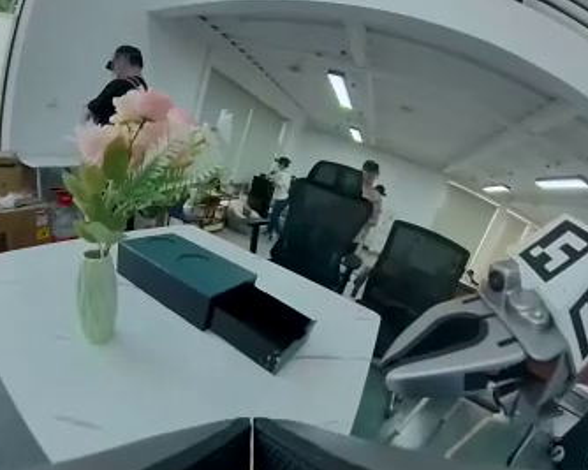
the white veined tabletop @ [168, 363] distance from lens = 29.9 centimetres
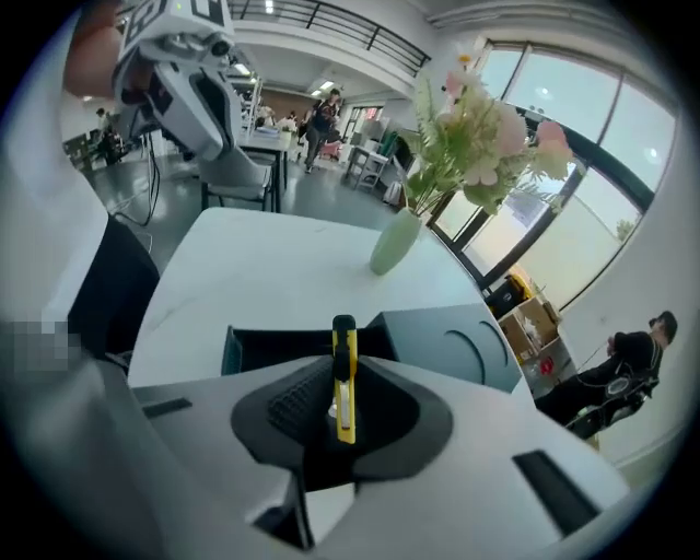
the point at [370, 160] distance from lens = 276.8 centimetres
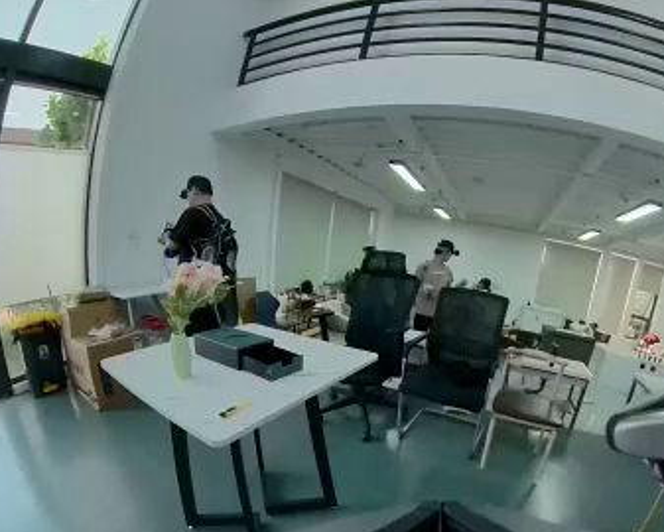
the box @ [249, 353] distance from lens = 94.0 centimetres
